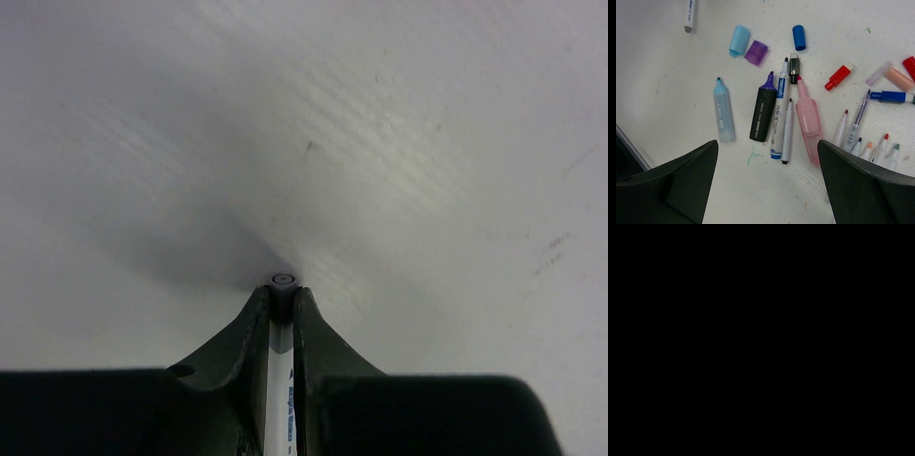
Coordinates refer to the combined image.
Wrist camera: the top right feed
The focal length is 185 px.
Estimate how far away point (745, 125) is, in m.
0.274
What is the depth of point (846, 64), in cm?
23.0
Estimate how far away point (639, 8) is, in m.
0.384
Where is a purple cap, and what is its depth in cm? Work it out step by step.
Position in the image: (756, 51)
Edge pixels: (751, 62), (762, 43)
Size in pixels = sqrt((762 - 751)^2 + (62 - 43)^2) = 22 px
Actual size ≈ 3.2 cm
Distance from the camera = focal length * actual size / size in pixels = 185 * 3.2 / 22 = 26.9 cm
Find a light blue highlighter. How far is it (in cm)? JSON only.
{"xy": [723, 114], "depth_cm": 27.4}
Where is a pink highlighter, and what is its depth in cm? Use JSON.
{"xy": [808, 118], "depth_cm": 22.8}
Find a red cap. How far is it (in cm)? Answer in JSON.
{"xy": [839, 77], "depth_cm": 22.3}
